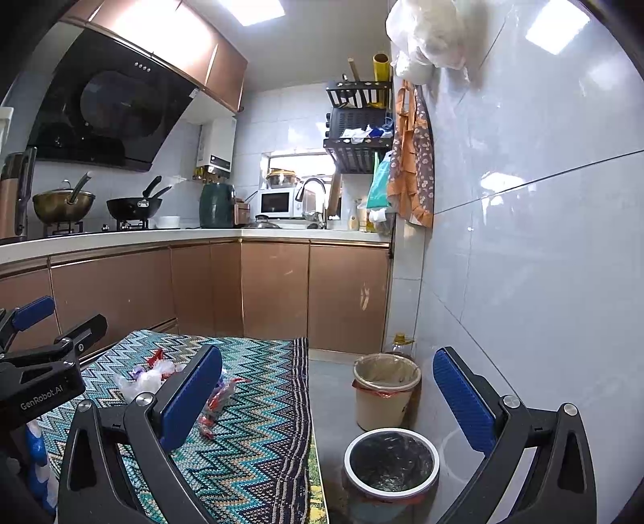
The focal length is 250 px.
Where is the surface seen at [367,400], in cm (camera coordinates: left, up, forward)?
(-15.0, -48.6, 86.5)

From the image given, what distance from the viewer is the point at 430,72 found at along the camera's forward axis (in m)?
0.69

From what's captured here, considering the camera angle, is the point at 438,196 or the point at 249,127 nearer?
the point at 438,196

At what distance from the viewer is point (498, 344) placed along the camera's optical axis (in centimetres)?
34.4

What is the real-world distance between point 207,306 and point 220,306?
5.04 inches

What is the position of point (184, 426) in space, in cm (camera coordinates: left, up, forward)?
(5.4, -5.7, 6.8)

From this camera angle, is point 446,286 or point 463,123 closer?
point 463,123

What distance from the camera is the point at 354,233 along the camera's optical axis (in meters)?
1.34

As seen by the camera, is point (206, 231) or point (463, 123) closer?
point (463, 123)

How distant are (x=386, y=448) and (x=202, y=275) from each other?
109.1cm

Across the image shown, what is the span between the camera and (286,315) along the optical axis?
58.95 inches

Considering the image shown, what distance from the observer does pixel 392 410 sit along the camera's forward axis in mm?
836

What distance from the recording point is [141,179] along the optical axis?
1.15 m

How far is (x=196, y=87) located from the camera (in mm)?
952

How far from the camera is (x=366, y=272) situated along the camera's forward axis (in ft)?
4.46

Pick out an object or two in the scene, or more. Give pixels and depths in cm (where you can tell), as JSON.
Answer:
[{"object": "beige bin", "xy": [384, 397], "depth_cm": 78.3}, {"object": "tiled wall", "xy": [543, 242]}, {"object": "black liner", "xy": [391, 462], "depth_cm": 57.1}, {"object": "oil bottle", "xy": [401, 343], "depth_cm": 108.4}]

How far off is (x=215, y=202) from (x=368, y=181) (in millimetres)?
1146

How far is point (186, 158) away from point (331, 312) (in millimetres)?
1555
